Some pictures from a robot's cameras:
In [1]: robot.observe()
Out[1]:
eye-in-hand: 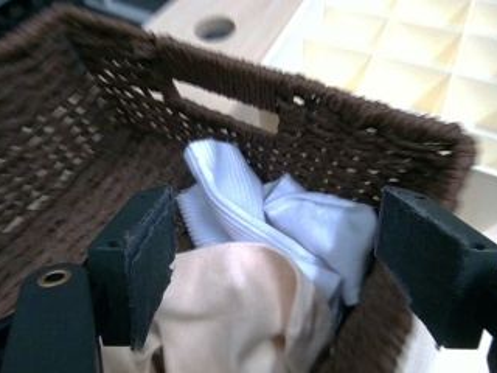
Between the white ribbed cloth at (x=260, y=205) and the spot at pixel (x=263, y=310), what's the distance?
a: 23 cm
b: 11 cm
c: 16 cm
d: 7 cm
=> d: 7 cm
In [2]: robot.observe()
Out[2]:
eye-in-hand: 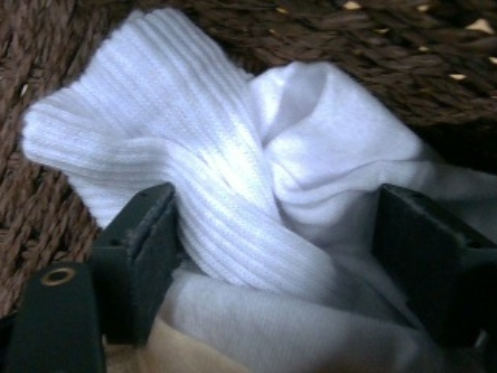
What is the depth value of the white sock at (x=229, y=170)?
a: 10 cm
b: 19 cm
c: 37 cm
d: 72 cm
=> a: 10 cm
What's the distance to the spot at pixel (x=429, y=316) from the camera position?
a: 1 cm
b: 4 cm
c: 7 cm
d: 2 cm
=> c: 7 cm
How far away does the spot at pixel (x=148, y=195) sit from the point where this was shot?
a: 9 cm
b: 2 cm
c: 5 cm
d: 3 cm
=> a: 9 cm
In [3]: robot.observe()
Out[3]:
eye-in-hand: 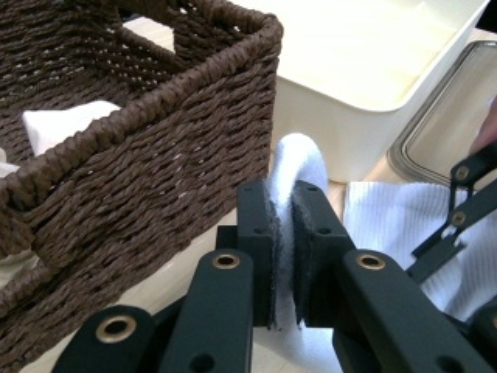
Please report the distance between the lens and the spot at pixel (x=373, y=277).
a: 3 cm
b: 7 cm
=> b: 7 cm
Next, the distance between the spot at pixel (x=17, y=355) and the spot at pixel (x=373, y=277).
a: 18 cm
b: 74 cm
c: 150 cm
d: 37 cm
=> a: 18 cm
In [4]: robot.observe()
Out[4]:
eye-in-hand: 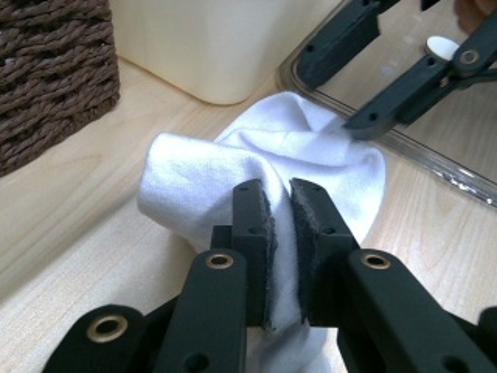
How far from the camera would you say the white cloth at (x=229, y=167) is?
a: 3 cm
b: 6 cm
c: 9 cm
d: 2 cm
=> c: 9 cm
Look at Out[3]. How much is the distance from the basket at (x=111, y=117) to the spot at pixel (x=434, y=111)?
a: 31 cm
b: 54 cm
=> a: 31 cm
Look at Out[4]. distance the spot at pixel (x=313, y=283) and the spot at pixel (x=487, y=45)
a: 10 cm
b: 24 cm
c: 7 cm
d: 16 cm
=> a: 10 cm
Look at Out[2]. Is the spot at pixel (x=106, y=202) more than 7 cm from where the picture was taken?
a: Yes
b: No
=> a: Yes
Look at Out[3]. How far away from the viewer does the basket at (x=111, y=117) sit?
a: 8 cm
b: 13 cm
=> b: 13 cm
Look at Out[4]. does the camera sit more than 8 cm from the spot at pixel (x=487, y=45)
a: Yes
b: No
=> a: Yes
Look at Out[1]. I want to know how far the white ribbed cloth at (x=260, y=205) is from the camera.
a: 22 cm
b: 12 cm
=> a: 22 cm
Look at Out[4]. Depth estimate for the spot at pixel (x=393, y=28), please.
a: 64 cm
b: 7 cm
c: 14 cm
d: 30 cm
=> d: 30 cm
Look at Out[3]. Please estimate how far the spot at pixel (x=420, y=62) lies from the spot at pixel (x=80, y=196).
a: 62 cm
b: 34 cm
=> b: 34 cm
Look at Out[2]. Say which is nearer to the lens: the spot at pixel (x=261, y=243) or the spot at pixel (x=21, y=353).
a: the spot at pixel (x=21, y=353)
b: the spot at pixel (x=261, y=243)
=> a: the spot at pixel (x=21, y=353)
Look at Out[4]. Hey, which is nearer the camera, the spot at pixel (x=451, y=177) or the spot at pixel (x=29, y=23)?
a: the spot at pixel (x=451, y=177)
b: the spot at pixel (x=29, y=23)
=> b: the spot at pixel (x=29, y=23)
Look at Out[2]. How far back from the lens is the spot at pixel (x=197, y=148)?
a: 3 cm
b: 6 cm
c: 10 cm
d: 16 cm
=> c: 10 cm
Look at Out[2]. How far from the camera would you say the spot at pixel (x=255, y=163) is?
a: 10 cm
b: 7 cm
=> a: 10 cm
